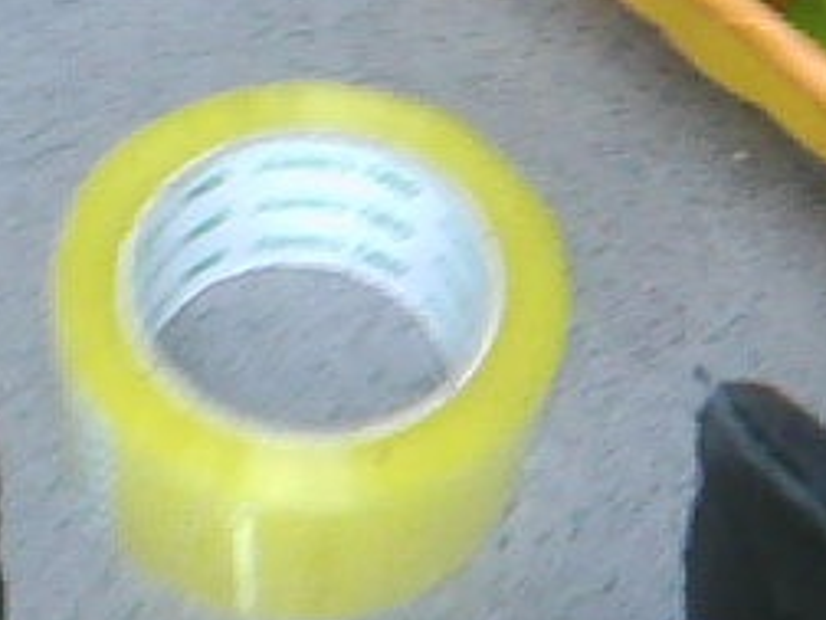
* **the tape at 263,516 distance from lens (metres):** 0.319
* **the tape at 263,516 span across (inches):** 4.2
